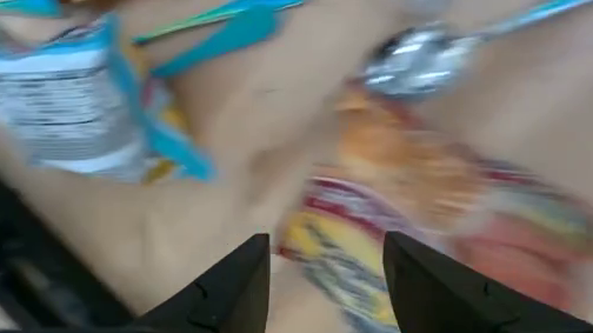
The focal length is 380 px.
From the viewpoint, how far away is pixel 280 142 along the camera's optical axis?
0.791 ft

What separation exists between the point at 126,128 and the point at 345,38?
0.426 feet

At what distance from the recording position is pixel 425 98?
0.205 metres

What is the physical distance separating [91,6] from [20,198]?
0.141 meters

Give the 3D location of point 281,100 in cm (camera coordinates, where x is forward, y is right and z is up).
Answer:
(23.6, -0.9, 4.0)

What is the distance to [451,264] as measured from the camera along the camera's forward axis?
0.082m

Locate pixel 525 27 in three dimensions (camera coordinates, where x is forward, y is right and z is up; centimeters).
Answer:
(19.3, 11.4, 6.9)

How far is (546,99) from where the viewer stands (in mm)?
196

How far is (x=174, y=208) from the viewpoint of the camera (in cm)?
27.2

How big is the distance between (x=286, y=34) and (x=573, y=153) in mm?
167

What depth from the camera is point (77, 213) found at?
0.981 ft

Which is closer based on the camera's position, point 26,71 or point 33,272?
point 26,71

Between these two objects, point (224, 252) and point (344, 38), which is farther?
point (224, 252)

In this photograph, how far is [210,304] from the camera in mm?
65

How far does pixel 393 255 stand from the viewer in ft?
0.316

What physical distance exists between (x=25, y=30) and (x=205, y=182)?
0.185 metres
